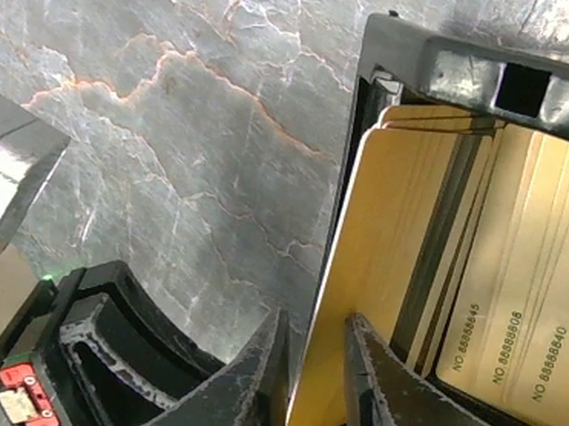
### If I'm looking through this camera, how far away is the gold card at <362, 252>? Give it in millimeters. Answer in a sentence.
As far as I can tell, the gold card at <362, 252> is 134 mm from the camera.

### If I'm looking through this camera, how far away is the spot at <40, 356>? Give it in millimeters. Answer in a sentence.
As far as I can tell, the spot at <40, 356> is 149 mm from the camera.

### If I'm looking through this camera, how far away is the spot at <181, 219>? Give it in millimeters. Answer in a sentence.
As far as I can tell, the spot at <181, 219> is 260 mm from the camera.

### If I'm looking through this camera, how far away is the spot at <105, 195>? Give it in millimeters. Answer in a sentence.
As far as I can tell, the spot at <105, 195> is 290 mm from the camera.

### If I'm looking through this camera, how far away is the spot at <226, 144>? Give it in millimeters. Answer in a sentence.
As far as I can tell, the spot at <226, 144> is 235 mm from the camera.

